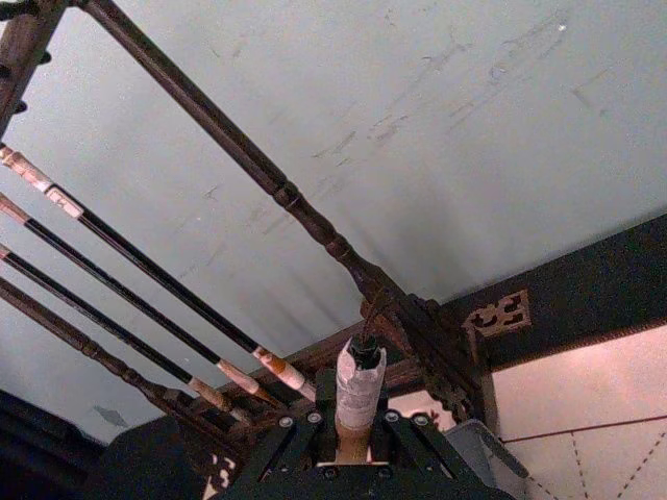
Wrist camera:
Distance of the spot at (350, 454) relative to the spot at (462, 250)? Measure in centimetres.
approx. 24.4 centimetres
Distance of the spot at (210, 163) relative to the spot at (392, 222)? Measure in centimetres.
approx. 16.4 centimetres
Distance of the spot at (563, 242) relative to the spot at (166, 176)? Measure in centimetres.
approx. 34.3 centimetres
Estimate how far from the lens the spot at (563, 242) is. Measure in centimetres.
approx. 32.8 centimetres
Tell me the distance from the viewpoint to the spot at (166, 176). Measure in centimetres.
approx. 37.0 centimetres
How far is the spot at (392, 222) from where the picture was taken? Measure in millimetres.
approx. 350 millimetres
